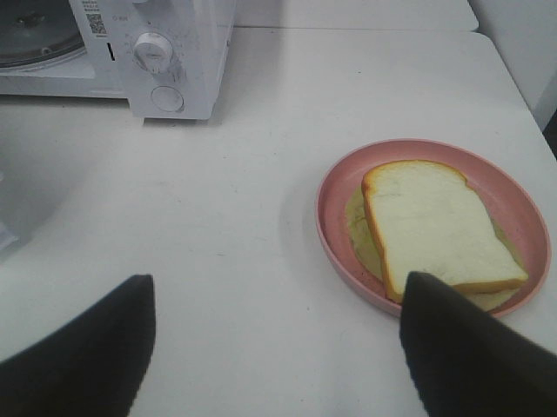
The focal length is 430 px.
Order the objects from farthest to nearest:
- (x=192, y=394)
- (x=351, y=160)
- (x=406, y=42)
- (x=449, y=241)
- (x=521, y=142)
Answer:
(x=406, y=42) > (x=521, y=142) > (x=351, y=160) > (x=449, y=241) > (x=192, y=394)

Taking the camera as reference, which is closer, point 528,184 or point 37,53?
point 528,184

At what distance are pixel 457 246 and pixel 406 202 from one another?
0.183ft

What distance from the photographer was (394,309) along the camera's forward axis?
13.87 inches

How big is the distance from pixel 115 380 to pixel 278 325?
0.287 meters

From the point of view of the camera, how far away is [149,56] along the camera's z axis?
43.8 cm

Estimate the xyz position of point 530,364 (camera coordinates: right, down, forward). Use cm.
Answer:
(4.3, 2.9, 7.4)

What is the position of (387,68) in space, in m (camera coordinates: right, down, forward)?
(0.155, -0.175, 0.620)

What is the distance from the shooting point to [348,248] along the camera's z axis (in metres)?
0.406

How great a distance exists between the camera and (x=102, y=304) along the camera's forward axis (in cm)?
9.7

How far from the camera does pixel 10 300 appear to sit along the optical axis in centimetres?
38.3

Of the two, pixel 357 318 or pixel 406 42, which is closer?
pixel 357 318

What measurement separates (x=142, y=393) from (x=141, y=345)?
26.2 centimetres

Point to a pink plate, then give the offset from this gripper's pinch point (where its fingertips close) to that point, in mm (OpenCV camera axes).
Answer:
[349,183], offset (75, -39, 337)

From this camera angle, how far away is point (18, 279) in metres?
0.398

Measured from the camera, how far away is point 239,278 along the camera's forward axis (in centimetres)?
39.8

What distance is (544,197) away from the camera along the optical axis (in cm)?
46.3

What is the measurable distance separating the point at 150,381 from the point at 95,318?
0.283m
